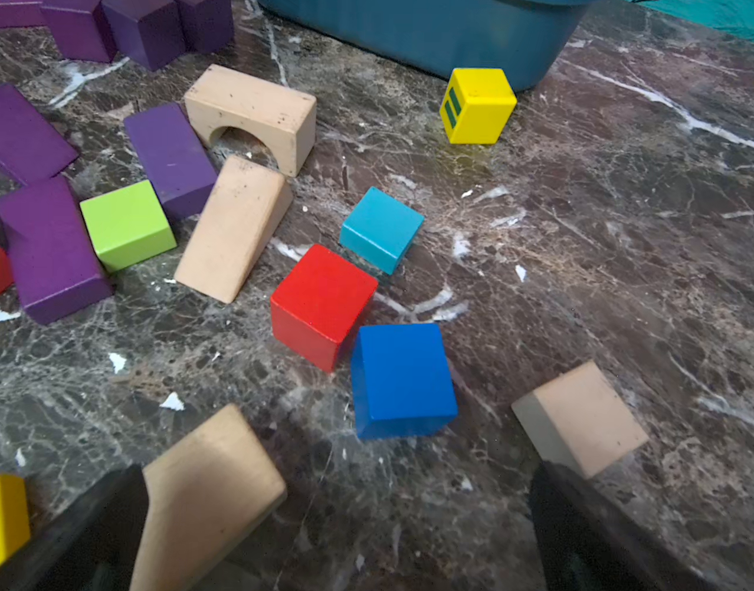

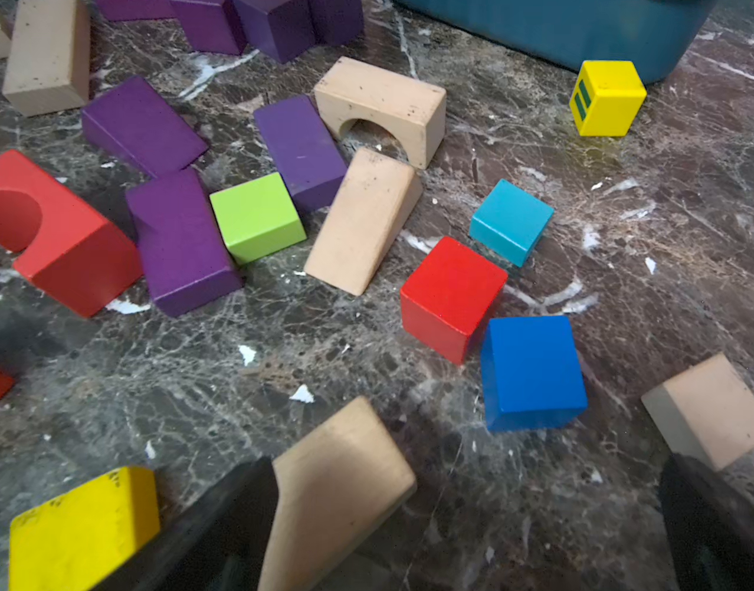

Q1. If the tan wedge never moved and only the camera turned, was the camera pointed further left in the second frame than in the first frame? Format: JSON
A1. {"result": "yes"}

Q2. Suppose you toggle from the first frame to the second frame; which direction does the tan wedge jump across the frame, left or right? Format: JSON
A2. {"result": "right"}

